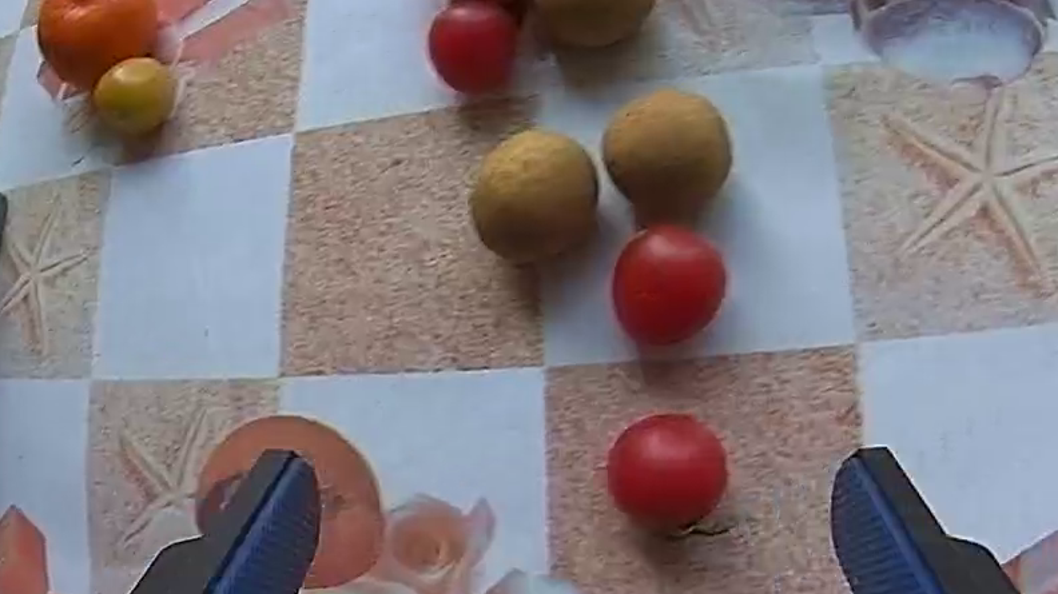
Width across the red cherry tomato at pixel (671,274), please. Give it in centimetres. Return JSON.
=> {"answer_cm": 2.2}
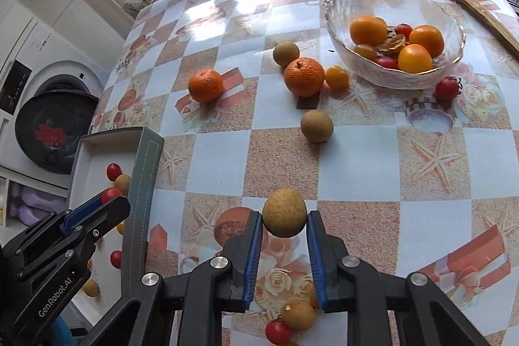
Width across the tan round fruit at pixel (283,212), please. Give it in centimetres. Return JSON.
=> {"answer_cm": 2.4}
